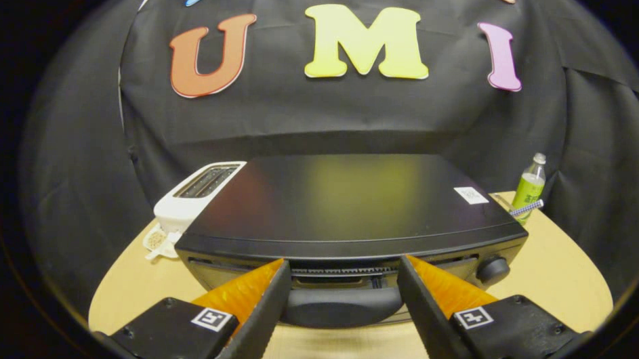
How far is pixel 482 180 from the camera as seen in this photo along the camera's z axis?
606mm

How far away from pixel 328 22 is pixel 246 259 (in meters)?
0.655

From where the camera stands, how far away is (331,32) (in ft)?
1.530

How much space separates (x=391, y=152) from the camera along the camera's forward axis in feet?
1.885

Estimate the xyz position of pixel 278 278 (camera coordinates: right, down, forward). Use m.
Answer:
(-0.026, 0.067, 0.117)

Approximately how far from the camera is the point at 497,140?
0.546 metres

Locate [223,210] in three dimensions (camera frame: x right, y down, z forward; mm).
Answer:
(-98, 36, 204)

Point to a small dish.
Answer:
[155,241]

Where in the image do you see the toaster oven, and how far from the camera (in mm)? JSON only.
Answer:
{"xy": [346, 203], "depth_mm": 206}

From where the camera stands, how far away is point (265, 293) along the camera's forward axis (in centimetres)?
9.8

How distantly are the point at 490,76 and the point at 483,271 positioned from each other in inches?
27.30

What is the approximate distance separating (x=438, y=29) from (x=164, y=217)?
84.6 centimetres

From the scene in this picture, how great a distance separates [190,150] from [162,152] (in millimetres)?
131

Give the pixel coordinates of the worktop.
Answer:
(556, 278)

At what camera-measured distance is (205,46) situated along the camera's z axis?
1.540 feet

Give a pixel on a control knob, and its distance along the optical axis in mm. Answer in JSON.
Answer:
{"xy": [492, 269], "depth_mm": 132}

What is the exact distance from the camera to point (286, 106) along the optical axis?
541 mm

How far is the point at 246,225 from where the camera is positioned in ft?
0.597

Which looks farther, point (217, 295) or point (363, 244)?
point (363, 244)

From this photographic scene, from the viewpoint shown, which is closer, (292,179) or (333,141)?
(292,179)

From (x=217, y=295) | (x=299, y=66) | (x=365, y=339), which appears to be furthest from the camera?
(x=299, y=66)
